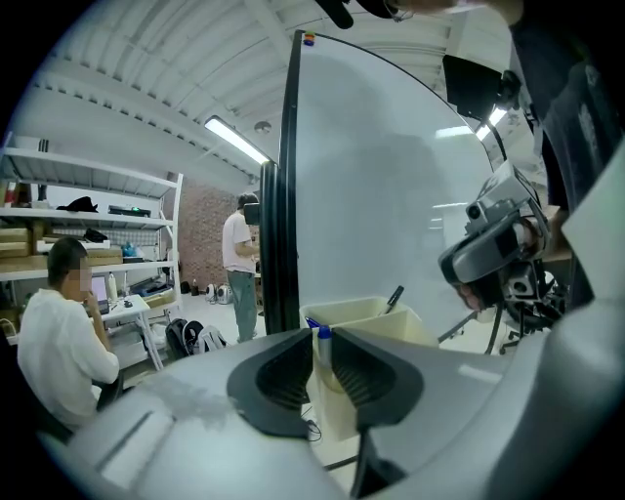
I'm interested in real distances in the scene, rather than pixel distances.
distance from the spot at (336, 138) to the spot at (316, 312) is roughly two hundred forty-one millimetres
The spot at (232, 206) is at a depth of three thousand one hundred eighteen millimetres.
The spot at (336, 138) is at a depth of one hundred eighty-one millimetres.
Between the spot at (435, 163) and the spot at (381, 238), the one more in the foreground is the spot at (381, 238).
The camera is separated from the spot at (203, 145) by one thousand six hundred eleven millimetres.
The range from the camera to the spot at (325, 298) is one hundred seventy-two millimetres.
